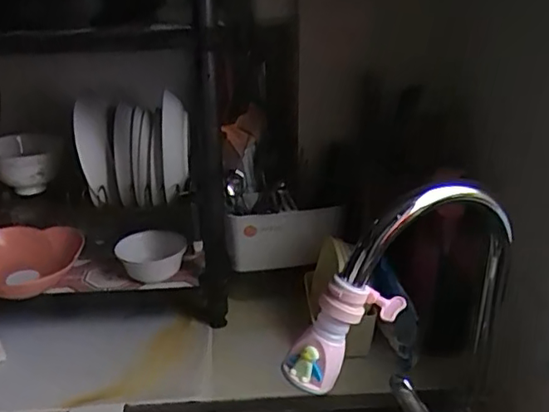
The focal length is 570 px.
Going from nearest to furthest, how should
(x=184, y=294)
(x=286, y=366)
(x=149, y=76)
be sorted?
(x=286, y=366)
(x=184, y=294)
(x=149, y=76)

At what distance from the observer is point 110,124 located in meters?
0.95

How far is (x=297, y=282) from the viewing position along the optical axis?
0.96 metres

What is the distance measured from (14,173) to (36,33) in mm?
357

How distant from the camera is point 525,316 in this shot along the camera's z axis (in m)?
0.64

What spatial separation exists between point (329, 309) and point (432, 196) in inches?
5.13

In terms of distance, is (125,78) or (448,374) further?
(125,78)

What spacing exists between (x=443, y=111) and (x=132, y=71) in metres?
0.55

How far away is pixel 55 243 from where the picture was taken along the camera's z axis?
36.25 inches

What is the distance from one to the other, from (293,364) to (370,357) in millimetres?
390

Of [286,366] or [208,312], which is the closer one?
[286,366]

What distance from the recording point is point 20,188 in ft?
3.34

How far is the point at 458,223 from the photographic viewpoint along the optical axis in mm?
793

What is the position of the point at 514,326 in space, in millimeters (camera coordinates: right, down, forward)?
(268, 134, 659)

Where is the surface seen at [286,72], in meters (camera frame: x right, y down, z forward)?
(0.020, -0.215, 0.927)

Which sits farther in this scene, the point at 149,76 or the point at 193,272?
the point at 149,76

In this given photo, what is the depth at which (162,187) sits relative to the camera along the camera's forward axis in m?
0.96

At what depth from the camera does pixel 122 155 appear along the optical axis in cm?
95.5

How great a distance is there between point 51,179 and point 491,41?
807 millimetres

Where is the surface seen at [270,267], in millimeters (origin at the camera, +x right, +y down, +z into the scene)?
(-7, 104, 963)

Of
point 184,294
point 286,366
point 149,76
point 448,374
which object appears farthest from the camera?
point 149,76

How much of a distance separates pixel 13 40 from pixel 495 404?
73.4 centimetres

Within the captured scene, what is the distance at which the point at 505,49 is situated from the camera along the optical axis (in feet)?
2.29
